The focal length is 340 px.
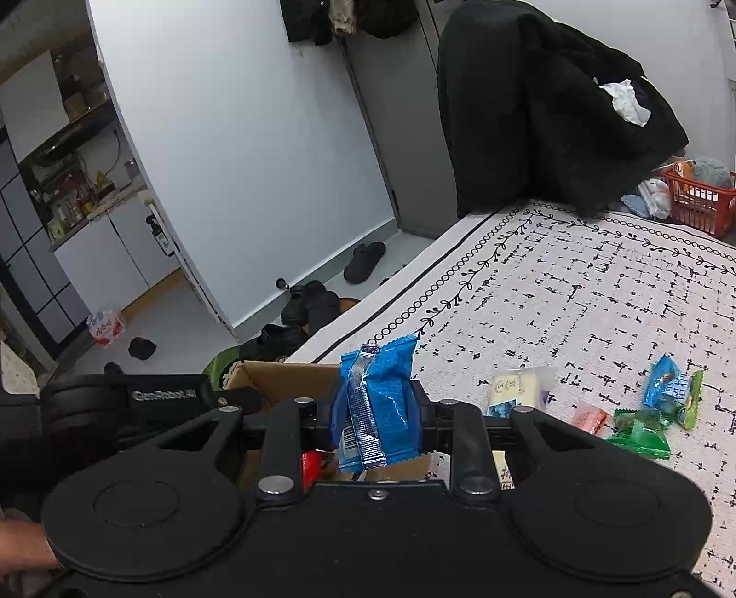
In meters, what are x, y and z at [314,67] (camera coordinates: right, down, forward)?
(-0.259, -0.965, 1.154)

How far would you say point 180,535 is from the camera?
0.04m

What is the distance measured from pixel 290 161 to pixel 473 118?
96.8cm

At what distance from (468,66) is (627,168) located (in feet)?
1.02

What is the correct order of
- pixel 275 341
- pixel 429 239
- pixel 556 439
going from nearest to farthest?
pixel 556 439, pixel 275 341, pixel 429 239

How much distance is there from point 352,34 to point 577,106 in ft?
3.06

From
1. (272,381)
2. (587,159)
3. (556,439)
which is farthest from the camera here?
(587,159)

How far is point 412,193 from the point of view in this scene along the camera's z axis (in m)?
1.48

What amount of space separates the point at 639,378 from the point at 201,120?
4.366ft

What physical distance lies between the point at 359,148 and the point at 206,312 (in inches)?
43.88

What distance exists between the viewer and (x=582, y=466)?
0.06 m

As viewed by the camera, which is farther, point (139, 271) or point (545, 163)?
point (139, 271)

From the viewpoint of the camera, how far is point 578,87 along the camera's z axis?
1.239 ft

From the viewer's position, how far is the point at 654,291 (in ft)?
0.94

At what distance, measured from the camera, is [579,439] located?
0.229ft

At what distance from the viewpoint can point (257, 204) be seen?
1.22 metres

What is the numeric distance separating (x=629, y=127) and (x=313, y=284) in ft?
3.96

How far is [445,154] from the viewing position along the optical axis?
1200 millimetres

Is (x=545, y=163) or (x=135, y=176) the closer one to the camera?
(x=545, y=163)

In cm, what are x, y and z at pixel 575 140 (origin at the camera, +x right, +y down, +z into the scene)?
(28.9, -23.8, 40.1)

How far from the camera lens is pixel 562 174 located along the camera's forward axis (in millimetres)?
411

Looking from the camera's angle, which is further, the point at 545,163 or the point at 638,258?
the point at 545,163

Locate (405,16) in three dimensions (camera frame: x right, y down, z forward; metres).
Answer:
(0.094, -0.958, 0.847)
